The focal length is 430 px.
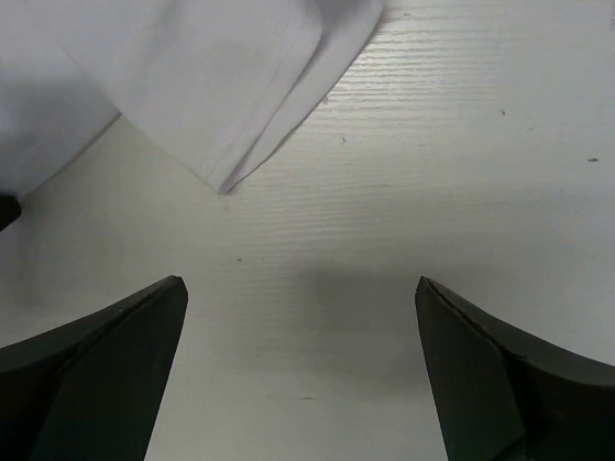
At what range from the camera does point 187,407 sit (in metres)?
0.282

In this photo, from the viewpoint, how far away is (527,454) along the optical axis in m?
0.071

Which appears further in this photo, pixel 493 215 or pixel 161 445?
pixel 161 445

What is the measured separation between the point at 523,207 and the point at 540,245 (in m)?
0.024

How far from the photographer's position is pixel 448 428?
0.374 feet

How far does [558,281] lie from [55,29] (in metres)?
0.309

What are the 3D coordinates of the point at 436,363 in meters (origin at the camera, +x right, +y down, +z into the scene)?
(0.038, 0.040, 0.126)

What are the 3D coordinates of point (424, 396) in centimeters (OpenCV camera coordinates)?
(7.1, 10.0, 25.5)

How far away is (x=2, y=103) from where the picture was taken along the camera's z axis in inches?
10.05

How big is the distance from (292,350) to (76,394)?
0.187m

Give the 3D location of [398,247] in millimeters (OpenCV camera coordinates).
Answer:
(51, 9, 239)

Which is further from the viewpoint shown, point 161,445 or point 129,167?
point 161,445

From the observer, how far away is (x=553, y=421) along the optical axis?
0.206 feet

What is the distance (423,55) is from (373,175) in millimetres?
65

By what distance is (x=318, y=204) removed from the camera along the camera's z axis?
0.790 feet

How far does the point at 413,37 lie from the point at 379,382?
7.62 inches

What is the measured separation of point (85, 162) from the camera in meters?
0.256

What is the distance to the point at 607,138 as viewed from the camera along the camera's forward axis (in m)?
0.212

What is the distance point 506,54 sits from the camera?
0.211 meters

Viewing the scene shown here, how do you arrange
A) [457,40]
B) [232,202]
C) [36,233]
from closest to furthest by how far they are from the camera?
[457,40] → [232,202] → [36,233]

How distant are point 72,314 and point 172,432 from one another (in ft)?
0.338

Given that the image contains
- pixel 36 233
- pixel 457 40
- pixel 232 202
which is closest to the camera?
pixel 457 40
